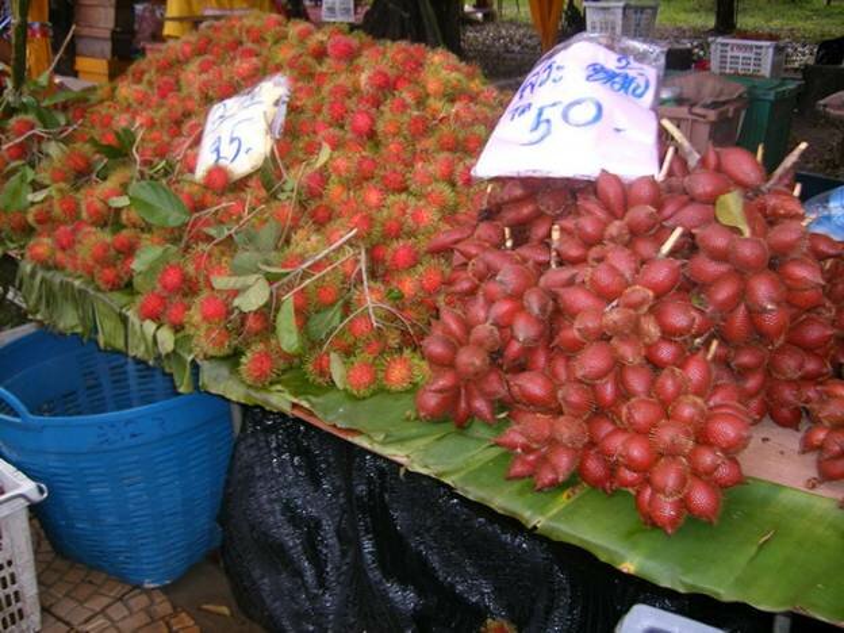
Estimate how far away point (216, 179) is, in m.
1.914
